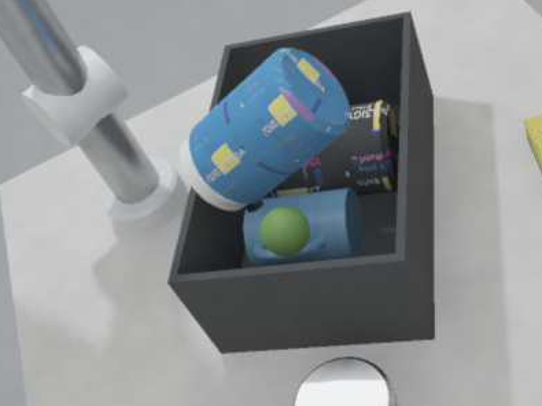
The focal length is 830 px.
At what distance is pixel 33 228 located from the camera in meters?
0.984

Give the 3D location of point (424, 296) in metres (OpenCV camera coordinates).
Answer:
(0.128, 0.078, 0.694)

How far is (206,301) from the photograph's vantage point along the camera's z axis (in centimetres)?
71.1

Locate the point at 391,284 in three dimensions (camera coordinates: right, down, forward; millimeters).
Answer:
(95, 64, 658)

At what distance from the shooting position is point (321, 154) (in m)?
0.786

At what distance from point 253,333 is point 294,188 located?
0.492ft

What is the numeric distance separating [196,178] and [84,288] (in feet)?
0.785

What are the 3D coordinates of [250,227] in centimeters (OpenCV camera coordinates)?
(-1.9, 2.2, 77.4)

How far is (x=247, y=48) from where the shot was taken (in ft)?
2.856

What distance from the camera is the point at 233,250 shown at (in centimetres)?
82.1

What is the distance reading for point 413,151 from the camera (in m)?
0.730

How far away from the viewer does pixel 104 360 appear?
0.824m

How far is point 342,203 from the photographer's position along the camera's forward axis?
75.0cm

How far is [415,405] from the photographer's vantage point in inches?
26.95
